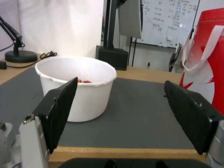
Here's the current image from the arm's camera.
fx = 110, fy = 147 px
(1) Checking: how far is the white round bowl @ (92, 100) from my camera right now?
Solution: 28.5 cm.
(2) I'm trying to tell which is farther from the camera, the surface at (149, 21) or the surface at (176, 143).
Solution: The surface at (149, 21).
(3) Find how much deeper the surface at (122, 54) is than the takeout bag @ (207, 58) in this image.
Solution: 34.5 cm.
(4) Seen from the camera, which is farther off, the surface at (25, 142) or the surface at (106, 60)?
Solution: The surface at (106, 60).
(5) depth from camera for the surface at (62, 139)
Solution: 25.7 cm.
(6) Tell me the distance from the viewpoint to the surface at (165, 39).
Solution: 300.7 cm.
